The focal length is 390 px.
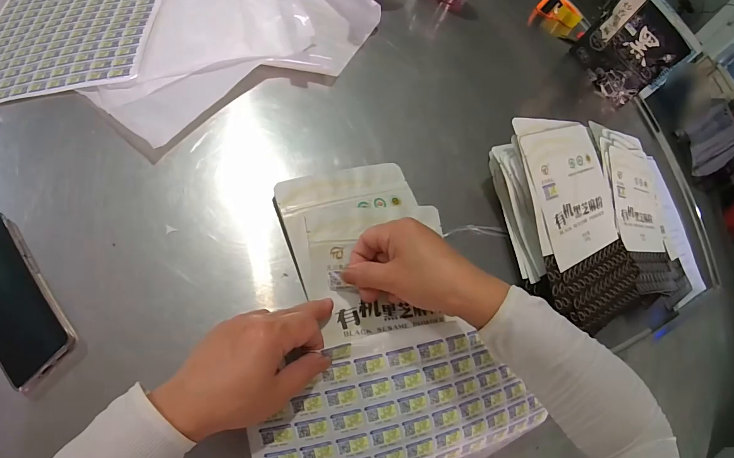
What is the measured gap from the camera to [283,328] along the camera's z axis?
9.64 inches

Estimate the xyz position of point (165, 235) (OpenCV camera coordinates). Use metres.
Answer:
(-0.175, 0.002, 0.310)

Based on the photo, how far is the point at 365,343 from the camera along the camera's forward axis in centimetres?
30.7

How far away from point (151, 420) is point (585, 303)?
0.437 metres

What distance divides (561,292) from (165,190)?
420 millimetres

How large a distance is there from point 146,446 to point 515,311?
253 mm

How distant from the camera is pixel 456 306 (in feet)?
0.873

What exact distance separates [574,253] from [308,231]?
305mm

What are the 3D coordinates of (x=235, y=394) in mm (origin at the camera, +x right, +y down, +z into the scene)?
(-76, 98, 207)

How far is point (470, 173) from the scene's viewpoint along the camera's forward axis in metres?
0.462

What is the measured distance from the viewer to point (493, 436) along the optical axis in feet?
1.033

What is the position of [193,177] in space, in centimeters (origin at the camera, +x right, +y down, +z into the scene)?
(-16.0, -5.2, 33.9)

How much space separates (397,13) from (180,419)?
2.083ft

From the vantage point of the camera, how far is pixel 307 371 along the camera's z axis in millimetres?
255

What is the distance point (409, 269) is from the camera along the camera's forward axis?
28.7 cm

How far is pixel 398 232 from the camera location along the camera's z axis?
0.988 feet

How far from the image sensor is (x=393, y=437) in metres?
0.277
